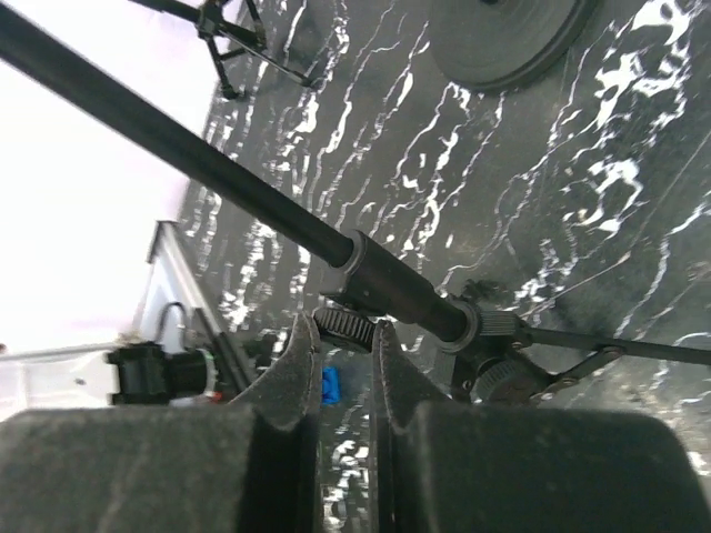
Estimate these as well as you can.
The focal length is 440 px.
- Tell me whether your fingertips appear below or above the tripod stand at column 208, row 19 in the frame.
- The fingertips appear below the tripod stand at column 208, row 19 in the frame.
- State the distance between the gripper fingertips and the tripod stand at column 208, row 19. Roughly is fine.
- From the fingertips, the distance to the tripod stand at column 208, row 19 comes to 43 cm.
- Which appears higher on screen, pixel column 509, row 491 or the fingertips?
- In the photo, the fingertips appear higher than pixel column 509, row 491.
